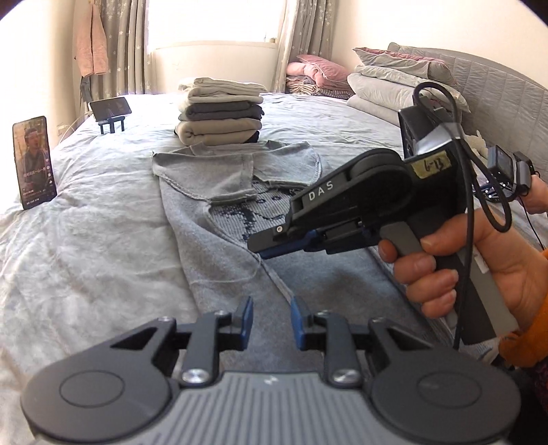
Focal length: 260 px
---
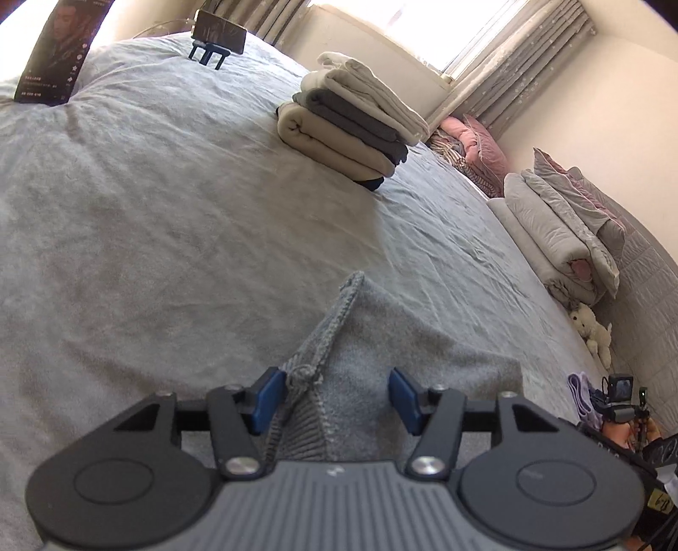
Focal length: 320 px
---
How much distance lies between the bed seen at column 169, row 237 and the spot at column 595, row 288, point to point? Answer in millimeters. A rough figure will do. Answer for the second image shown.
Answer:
1589 millimeters
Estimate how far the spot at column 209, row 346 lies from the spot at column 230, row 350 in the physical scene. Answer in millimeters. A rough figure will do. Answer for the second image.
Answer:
13 millimeters
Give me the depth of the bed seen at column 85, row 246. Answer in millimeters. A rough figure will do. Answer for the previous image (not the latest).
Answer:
239 millimeters
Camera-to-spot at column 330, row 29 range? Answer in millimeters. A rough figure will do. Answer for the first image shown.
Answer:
2066 millimeters
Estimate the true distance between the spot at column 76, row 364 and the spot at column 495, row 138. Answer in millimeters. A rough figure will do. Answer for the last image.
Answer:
3085 millimeters
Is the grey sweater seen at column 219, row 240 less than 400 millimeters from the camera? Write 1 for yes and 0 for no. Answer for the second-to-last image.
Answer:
1
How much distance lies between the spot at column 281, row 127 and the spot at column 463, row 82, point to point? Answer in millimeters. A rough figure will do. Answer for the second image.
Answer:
2441 millimeters
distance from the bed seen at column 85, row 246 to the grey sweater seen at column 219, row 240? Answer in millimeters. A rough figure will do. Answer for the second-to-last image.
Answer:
161 millimeters
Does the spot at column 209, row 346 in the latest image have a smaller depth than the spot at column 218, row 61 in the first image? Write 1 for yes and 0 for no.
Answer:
1
